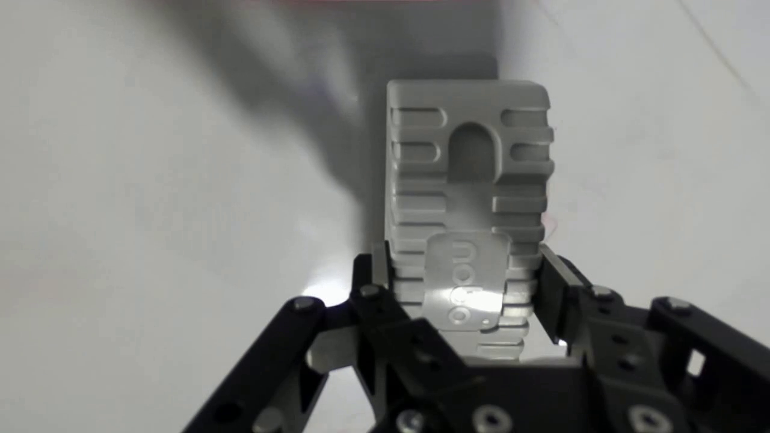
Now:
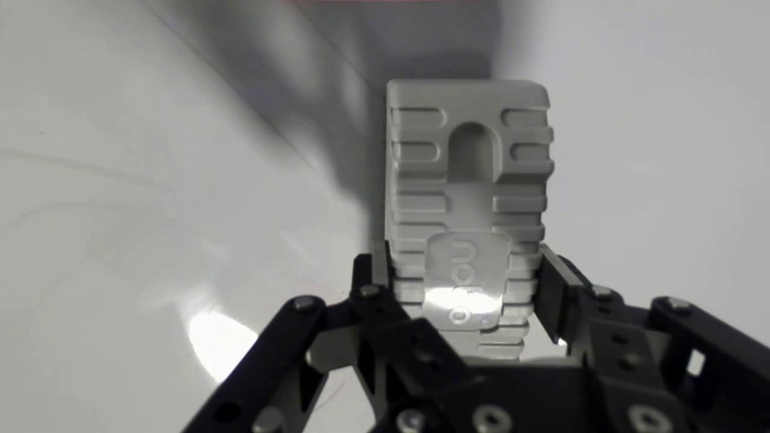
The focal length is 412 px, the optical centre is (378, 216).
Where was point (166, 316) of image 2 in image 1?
hidden
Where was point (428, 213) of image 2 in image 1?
moved
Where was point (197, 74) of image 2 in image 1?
out of view
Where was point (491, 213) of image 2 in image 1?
moved
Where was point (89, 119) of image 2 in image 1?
out of view
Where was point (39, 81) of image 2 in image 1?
out of view
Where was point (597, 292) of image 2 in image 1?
on the gripper
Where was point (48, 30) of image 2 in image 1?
out of view
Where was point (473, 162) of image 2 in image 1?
moved
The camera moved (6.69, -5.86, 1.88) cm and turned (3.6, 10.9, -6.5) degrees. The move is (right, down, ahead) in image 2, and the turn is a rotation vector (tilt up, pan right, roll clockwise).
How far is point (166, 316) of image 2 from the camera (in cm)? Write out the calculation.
Match in image 1: hidden, so can't triangulate
Estimated depth ≈ 17.1 cm
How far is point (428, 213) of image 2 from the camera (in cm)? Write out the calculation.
Match in image 1: it moved, so can't triangulate
Estimated depth ≈ 14.3 cm
